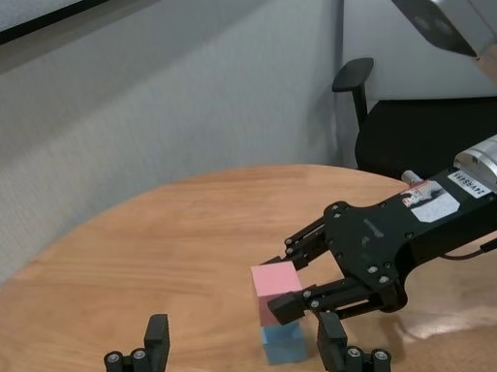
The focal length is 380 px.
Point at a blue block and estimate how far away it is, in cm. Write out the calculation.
Pixel: (283, 340)
Endpoints: (264, 346), (304, 341)
Size in pixels = √((304 - 264)² + (346 - 341)²) = 40 px
Real size ≈ 3.0 cm
Distance = focal length × real size / size in pixels = 380 × 3.0 / 40 = 28.5 cm
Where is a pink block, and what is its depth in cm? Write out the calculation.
Pixel: (274, 279)
Endpoints: (256, 297), (300, 289)
Size in pixels = √((300 - 256)² + (297 - 289)²) = 45 px
Real size ≈ 2.9 cm
Distance = focal length × real size / size in pixels = 380 × 2.9 / 45 = 24.5 cm
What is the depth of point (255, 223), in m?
0.44
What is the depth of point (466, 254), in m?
0.33
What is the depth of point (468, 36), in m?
0.17
